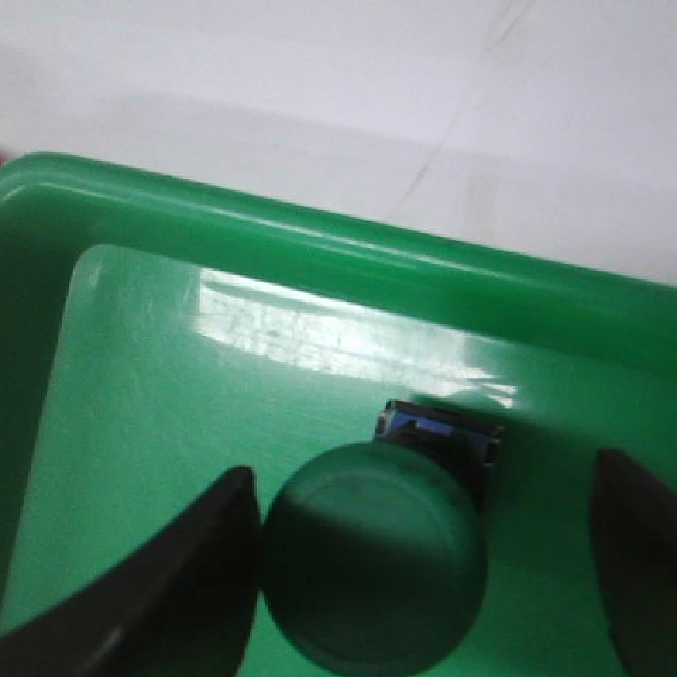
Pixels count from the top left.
Q: Regarding the picture, is the green cap at <375, 557> down or up from the green tray at <172, 330>?
a: down
b: up
A: a
Q: To bring the green cap at <375, 557> to the green tray at <172, 330>, is the motion to the right or to the left in the image?
a: left
b: right
A: a
Q: To get to the green tray at <172, 330>, which way along the depth axis does the green cap at <375, 557> move, closer to the camera or farther from it?
a: closer
b: farther
A: b
